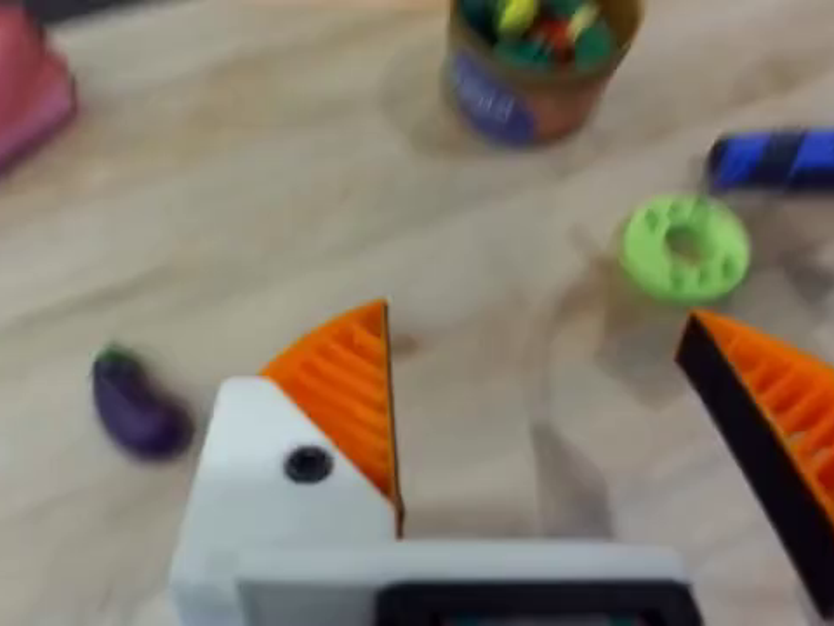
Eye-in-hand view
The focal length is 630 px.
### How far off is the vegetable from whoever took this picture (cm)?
40.2 cm

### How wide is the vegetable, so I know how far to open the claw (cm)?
4.6 cm

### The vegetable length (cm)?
8.4 cm

